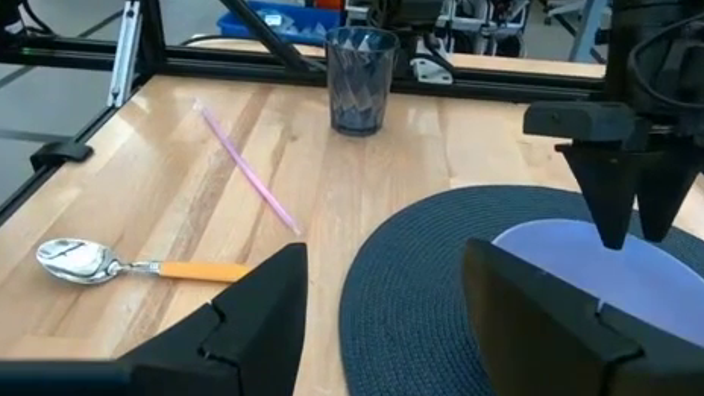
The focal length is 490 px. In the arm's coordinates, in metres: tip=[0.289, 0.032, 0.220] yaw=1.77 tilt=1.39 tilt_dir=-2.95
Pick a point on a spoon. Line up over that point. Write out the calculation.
Spoon: pixel (79, 261)
Going straight down, the gripper lands: below the picture
Gap right in the picture ≈ -0.210 m
Gap up in the picture ≈ 0.212 m
Picture right, in the arm's axes = (cos(yaw), sin(yaw)) = (cos(1.77), sin(1.77)) = (-0.198, 0.980)
Picture up, in the arm's axes = (-sin(yaw), cos(yaw)) = (-0.980, -0.198)
Move = gap right × picture right + gap up × picture up = -0.210 × (-0.198, 0.980) + 0.212 × (-0.980, -0.198) = (-0.166, -0.248) m
New position = tip + move = (0.289, 0.032) + (-0.166, -0.248) = (0.123, -0.216) m
Distance to move = √((-0.166)² + (-0.248)²) = 0.298 m
Already lined up (within 0.02 m)? 0.298 ≥ 0.02, so no
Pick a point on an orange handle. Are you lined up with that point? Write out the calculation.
Orange handle: pixel (184, 270)
Going straight down, the gripper lands: below the picture
Gap right in the picture ≈ -0.132 m
Gap up in the picture ≈ 0.220 m
Picture right, in the arm's axes = (cos(yaw), sin(yaw)) = (cos(1.77), sin(1.77)) = (-0.198, 0.980)
Picture up, in the arm's axes = (-sin(yaw), cos(yaw)) = (-0.980, -0.198)
Move = gap right × picture right + gap up × picture up = -0.132 × (-0.198, 0.980) + 0.220 × (-0.980, -0.198) = (-0.189, -0.173) m
New position = tip + move = (0.289, 0.032) + (-0.189, -0.173) = (0.100, -0.141) m
Distance to move = √((-0.189)² + (-0.173)²) = 0.256 m
Lined up (within 0.02 m)? 0.256 ≥ 0.02, so no
